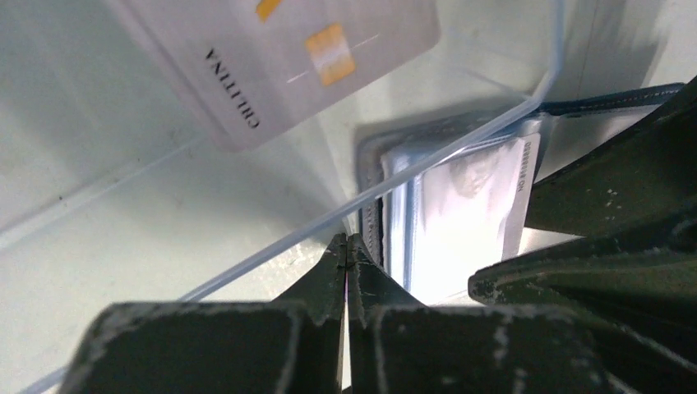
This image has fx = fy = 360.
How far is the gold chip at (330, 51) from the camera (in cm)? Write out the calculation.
Actual span ≈ 1.0 cm
Edges: (321, 31), (342, 78)
Apparent span = √((342 - 321)² + (78 - 31)²) = 51 px
Distance = focal length × actual span / apparent span = 360 × 1.0 / 51 = 7.1 cm
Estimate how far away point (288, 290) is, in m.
0.087
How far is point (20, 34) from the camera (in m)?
0.079
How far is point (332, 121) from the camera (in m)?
0.121
